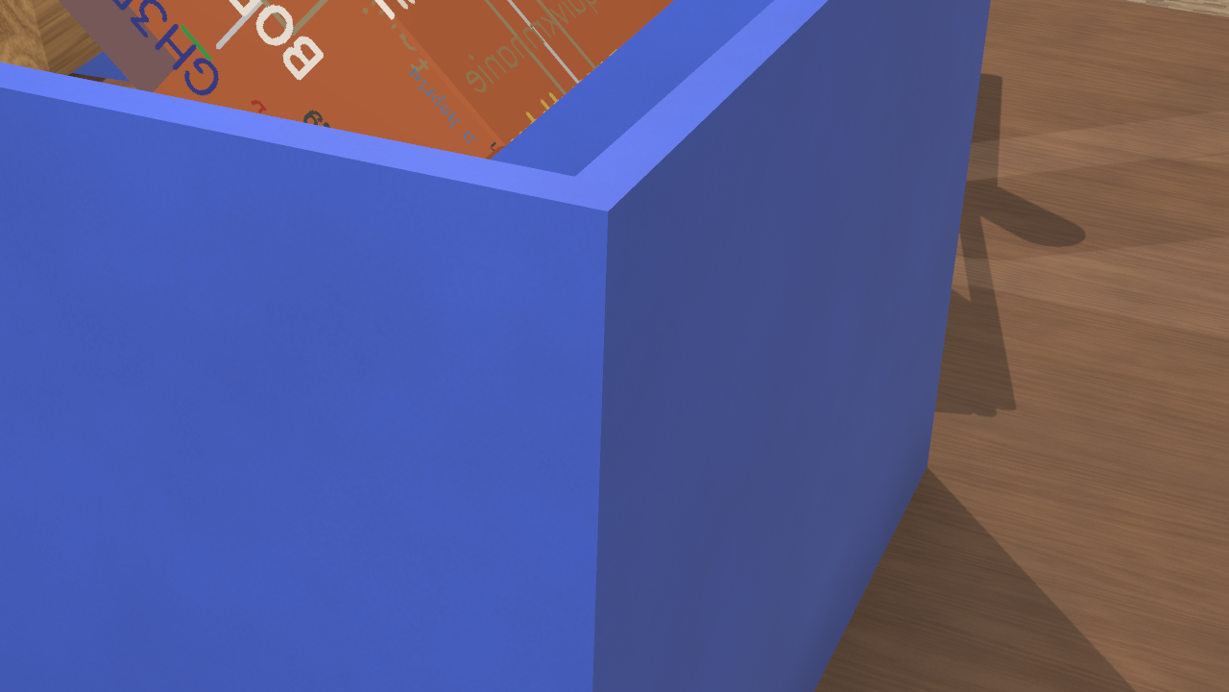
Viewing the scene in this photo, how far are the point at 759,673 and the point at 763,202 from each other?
0.141 metres

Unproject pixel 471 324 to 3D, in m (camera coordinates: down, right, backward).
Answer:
(-0.004, -0.023, -0.293)

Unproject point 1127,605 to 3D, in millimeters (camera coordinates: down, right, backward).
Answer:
(80, 159, -557)

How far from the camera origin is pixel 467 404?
30.1cm

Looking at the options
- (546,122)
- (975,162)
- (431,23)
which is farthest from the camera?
(975,162)

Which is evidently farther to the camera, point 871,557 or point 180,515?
point 871,557

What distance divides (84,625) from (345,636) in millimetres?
64

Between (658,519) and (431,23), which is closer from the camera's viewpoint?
(658,519)

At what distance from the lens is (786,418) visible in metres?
0.412

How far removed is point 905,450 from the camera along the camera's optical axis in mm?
575

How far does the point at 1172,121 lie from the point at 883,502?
444 mm

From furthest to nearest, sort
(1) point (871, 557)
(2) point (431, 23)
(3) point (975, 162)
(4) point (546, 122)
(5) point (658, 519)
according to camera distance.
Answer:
(3) point (975, 162), (4) point (546, 122), (1) point (871, 557), (2) point (431, 23), (5) point (658, 519)

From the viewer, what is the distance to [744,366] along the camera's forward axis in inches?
14.48

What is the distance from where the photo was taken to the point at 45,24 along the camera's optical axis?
1.861ft

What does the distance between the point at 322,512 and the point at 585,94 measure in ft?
0.988

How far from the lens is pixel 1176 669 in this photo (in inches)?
20.88

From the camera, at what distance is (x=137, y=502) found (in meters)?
0.343

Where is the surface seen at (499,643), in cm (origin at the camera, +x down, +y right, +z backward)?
(5.3, -2.1, -32.2)

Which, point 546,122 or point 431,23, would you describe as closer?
point 431,23

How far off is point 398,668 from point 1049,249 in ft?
1.677

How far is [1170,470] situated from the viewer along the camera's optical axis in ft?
2.055

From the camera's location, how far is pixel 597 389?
28.9 centimetres

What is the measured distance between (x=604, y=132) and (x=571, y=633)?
0.314 metres
